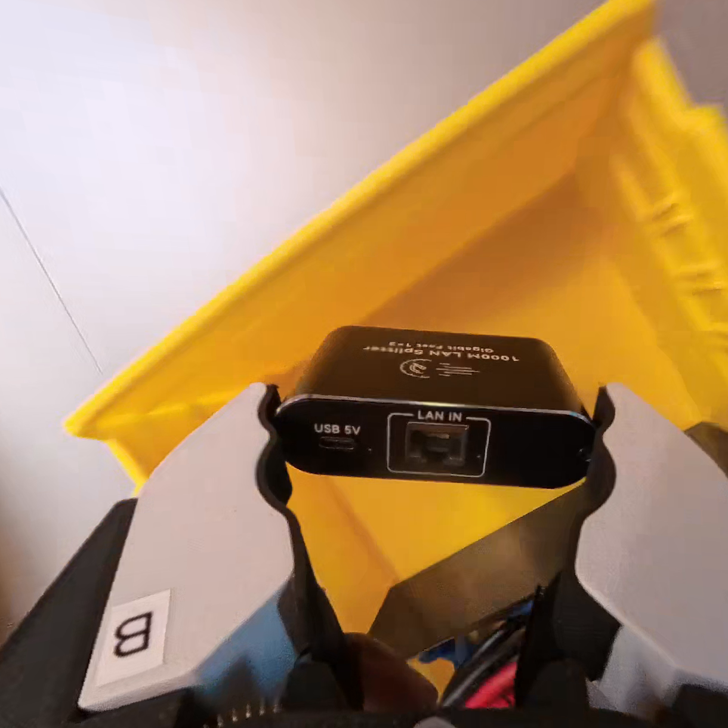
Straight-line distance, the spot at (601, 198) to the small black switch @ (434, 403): 5.5 in.
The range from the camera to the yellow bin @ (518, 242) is 8.8 in.
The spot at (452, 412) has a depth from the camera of 4.2 in.
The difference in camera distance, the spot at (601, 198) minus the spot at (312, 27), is -2.0 in.
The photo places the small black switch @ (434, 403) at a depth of 4.3 in.
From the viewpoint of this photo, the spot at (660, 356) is 8.2 in away.
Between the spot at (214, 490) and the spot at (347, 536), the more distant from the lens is the spot at (347, 536).
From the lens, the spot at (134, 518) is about 3.4 in away.
